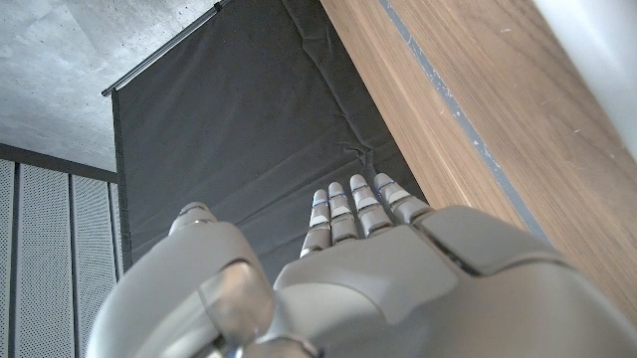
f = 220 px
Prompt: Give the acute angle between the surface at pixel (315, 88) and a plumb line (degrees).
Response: 2 deg

